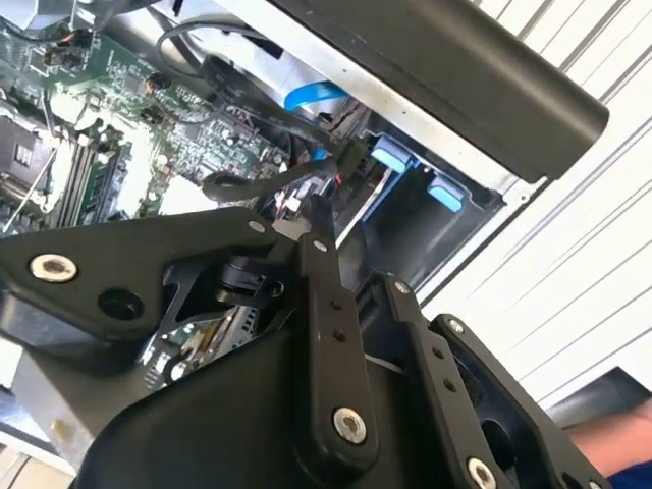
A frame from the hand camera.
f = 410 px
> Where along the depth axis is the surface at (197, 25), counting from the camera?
Approximately 22.1 centimetres.
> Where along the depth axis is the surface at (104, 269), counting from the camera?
Approximately 7.3 centimetres.
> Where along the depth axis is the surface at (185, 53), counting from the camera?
Approximately 31.6 centimetres.
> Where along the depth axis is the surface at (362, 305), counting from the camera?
Approximately 12.9 centimetres.
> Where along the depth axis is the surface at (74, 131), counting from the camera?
Approximately 35.6 centimetres.
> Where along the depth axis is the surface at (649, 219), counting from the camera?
Approximately 32.1 centimetres.
